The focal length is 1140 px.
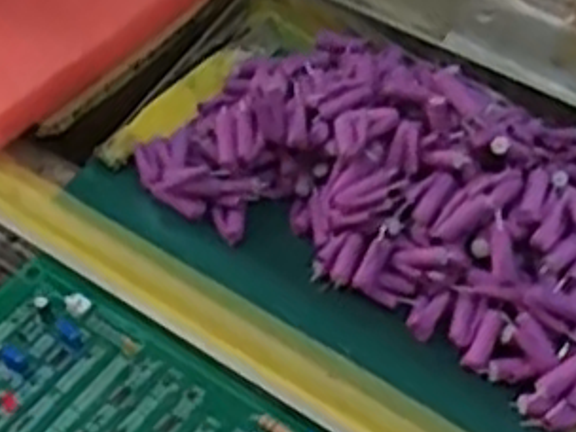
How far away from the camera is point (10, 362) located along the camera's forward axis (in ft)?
1.539

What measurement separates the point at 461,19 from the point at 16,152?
245 millimetres

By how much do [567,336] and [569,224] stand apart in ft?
0.149

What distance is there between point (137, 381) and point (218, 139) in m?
0.118

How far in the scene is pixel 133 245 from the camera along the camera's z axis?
496 millimetres

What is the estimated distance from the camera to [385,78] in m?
0.521

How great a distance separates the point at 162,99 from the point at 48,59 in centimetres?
6.0

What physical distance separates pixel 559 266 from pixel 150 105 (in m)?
0.206

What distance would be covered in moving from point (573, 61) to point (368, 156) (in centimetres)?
15.2

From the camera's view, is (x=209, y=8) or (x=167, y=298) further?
(x=209, y=8)

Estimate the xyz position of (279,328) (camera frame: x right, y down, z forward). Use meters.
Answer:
(-0.004, 0.045, 0.462)

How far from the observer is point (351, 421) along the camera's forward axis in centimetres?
45.4

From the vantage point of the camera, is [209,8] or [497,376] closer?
[497,376]

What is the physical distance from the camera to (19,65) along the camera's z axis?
0.523m

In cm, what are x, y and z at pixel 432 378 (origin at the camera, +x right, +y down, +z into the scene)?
(5.8, 6.5, 46.7)

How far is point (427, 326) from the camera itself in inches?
18.82

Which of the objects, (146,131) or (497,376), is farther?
(146,131)

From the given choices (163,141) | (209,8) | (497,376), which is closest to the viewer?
(497,376)

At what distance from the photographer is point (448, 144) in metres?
0.494

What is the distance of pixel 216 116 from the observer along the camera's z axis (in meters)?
0.524

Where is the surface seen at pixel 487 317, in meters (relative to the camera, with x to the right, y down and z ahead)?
(0.081, 0.041, 0.477)

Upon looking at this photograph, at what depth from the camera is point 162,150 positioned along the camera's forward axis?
52.8cm

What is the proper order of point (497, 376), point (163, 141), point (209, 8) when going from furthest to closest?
1. point (209, 8)
2. point (163, 141)
3. point (497, 376)
